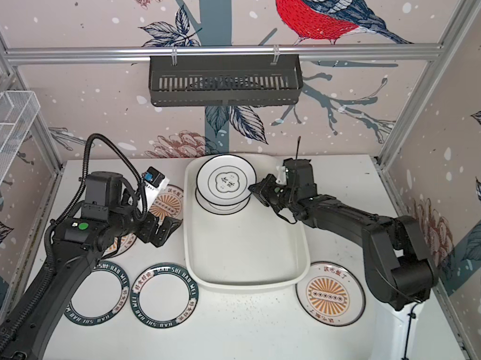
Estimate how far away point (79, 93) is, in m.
1.070
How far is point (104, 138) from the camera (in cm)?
65.1
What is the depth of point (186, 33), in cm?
93.9
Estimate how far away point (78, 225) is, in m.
0.567
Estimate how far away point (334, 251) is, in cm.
100.6
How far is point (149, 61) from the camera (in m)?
0.915
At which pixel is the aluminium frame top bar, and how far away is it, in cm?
(390, 52), 94.0 cm
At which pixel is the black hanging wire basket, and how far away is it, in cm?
(173, 81), 95.6 cm
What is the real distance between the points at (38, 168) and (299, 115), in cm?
90.9
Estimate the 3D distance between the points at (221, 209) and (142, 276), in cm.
32.0
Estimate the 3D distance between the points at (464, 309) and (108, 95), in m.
1.169
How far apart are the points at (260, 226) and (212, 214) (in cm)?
15.2
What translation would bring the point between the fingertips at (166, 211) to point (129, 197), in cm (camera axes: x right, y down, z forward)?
-7.0, -3.3, -7.5
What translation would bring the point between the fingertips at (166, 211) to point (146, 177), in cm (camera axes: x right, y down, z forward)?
-2.4, -7.5, -12.7
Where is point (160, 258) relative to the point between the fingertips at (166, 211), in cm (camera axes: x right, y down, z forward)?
-3.7, 14.6, 19.0
